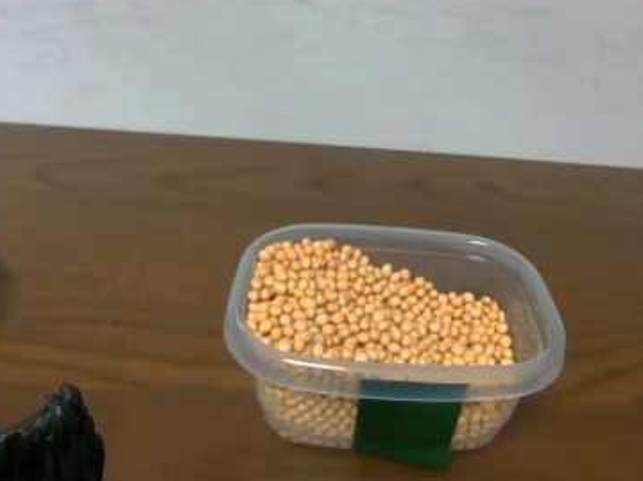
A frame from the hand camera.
(1) Compare point (x=255, y=476) with point (x=394, y=269): which one is closer to the camera?
A) point (x=255, y=476)
B) point (x=394, y=269)
Solution: A
(2) Please report the distance between the lens and point (x=156, y=90).
A) 34.6 centimeters
B) 59.3 centimeters
Solution: B
(3) From where this photo was taken, how far away is point (x=54, y=324)?
A) 36.5 centimeters
B) 19.8 centimeters
Solution: A
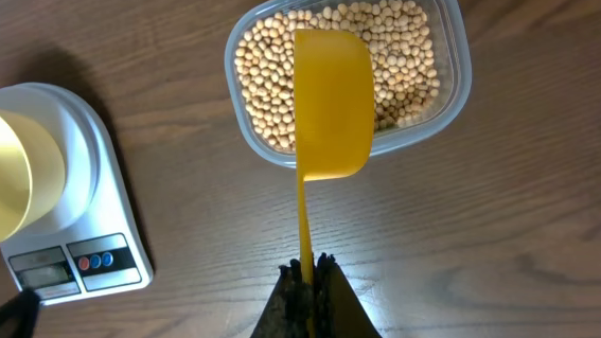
(4) Please report the distance between the lens and point (x=392, y=86).
A) 38.8 centimeters
B) 18.0 centimeters
C) 12.2 centimeters
D) 26.4 centimeters
Solution: D
(5) From where this photo was taken, how far away is point (x=32, y=169)?
A) 16.2 centimeters
B) 26.6 centimeters
Solution: B
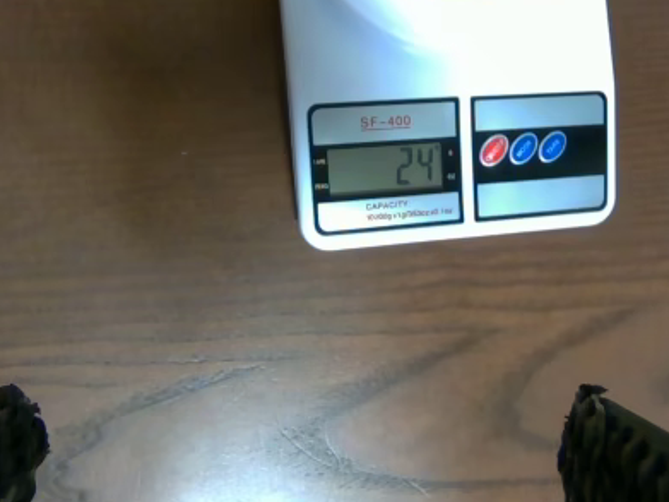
(6) Please report the distance between the lens and point (x=221, y=268).
A) 7.9 centimeters
B) 24.7 centimeters
C) 13.9 centimeters
D) 4.4 centimeters
Solution: B
(7) From where this photo was taken, how far away is point (x=319, y=413)?
A) 86.6 centimeters
B) 25.7 centimeters
C) 47.1 centimeters
Solution: B
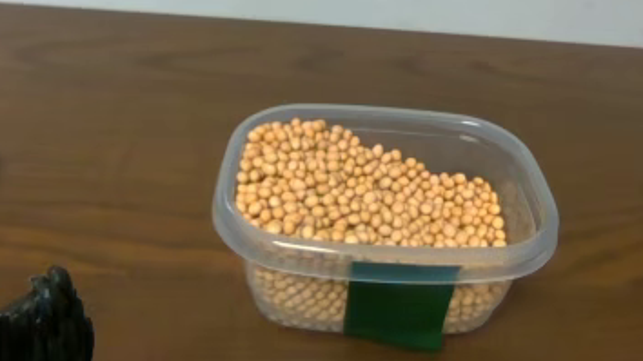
(8) Please report the distance between the lens and point (x=474, y=340).
A) 65.7 centimeters
B) 30.3 centimeters
Solution: B
(9) From where this photo was taken, how far away is point (x=544, y=318)?
A) 101.8 centimeters
B) 68.8 centimeters
C) 46.5 centimeters
D) 31.5 centimeters
Solution: D
